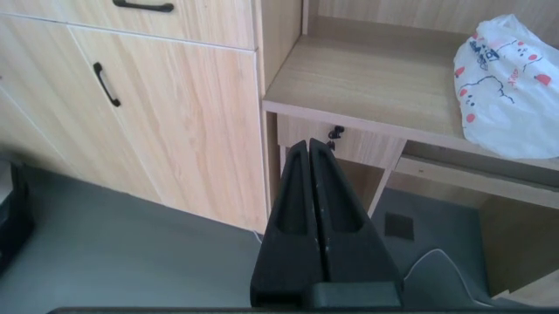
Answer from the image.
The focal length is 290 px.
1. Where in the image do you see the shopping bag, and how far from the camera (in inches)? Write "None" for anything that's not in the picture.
(511, 87), 18.2 in
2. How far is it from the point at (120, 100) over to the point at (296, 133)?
16.2 in
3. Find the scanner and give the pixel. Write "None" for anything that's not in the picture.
None
